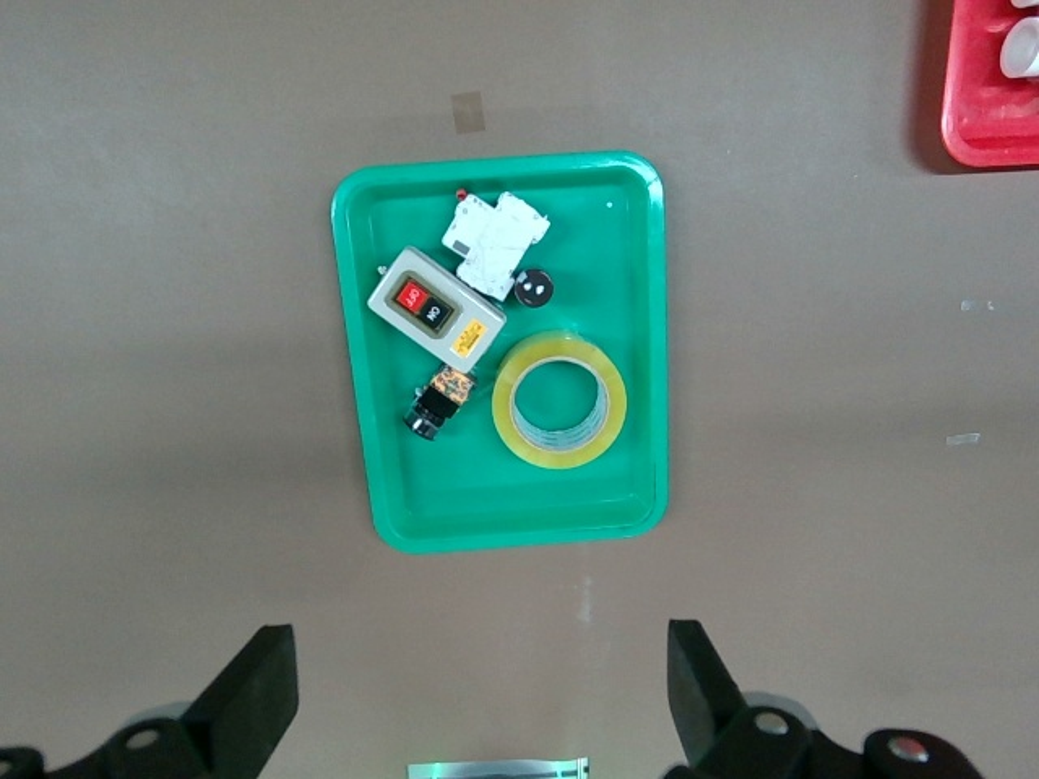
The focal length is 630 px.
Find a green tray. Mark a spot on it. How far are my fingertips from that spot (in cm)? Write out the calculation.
Where the fingertips would meet: at (485, 634), depth ≈ 16.4 cm
Green tray: at (448, 494), depth ≈ 58.4 cm
Ahead = object depth - fingertip depth = 58.4 - 16.4 = 42.0 cm
Right of the fingertips ≈ -6.0 cm
Down from the fingertips ≈ 2.8 cm
Straight-line distance = √(ahead² + right² + down²) = √(42.0² + (-6.0)² + 2.8²) = 42.5 cm
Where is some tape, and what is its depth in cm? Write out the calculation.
Pixel: (572, 447)
Edge pixels: (559, 331), (559, 468)
Span in the image = 468 - 331 = 137 px
Physical span ≈ 11.5 cm
Distance = focal length · physical span / span in the image = 630 · 11.5 / 137 = 52.9 cm
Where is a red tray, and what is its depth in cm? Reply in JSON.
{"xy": [991, 109], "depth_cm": 51.0}
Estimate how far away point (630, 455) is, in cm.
57.9
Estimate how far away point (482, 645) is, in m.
0.630
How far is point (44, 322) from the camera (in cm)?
53.2
